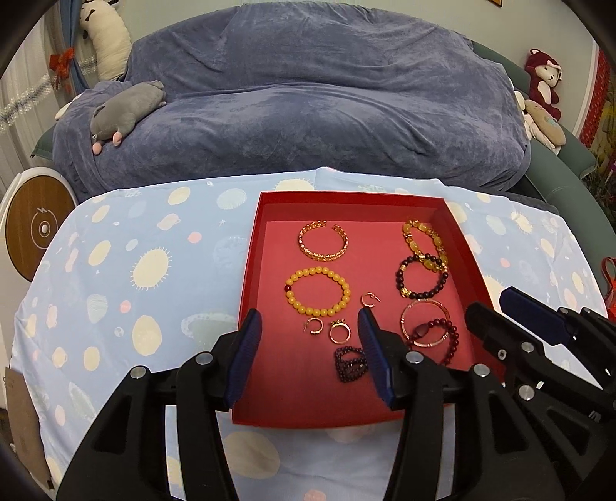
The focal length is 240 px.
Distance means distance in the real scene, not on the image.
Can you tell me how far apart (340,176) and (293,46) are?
36.20 inches

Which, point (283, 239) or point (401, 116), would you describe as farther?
point (401, 116)

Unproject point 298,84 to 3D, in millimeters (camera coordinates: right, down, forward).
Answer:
(-43, -722, 852)

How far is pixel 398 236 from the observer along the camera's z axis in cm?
29.6

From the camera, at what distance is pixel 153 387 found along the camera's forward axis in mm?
61

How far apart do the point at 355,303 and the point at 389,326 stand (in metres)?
0.044

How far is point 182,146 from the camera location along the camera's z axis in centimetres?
67.2

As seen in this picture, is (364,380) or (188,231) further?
(188,231)

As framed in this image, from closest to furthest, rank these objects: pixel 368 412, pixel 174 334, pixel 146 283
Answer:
pixel 368 412 < pixel 174 334 < pixel 146 283

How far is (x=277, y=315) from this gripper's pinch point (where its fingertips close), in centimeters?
10.9

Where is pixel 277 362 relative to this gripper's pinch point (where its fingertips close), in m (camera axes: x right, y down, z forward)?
(-0.028, 0.068, 0.070)

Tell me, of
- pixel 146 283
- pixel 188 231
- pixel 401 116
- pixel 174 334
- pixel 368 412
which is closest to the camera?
pixel 368 412

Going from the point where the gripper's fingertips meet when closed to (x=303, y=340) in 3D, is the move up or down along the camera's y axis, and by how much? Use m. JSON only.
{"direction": "down", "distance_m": 0.051}

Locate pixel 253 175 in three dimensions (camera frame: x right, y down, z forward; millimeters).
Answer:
(-93, -125, 377)

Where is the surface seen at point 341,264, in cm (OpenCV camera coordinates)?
(3.8, 1.6, 27.0)

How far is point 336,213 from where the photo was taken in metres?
0.298

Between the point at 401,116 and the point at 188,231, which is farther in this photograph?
the point at 401,116

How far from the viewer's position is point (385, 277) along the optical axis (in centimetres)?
25.9

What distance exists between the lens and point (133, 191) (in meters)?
0.366

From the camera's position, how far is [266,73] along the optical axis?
851 millimetres

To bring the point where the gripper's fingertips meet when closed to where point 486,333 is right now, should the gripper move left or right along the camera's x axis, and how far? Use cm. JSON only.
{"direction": "right", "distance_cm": 9.0}

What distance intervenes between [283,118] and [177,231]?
1.848 feet

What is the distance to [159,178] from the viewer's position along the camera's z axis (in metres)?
0.725

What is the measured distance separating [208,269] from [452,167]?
0.907 metres

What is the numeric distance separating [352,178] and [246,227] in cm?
18.7

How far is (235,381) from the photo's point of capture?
0.240ft

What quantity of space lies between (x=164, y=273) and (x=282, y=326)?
16.5cm
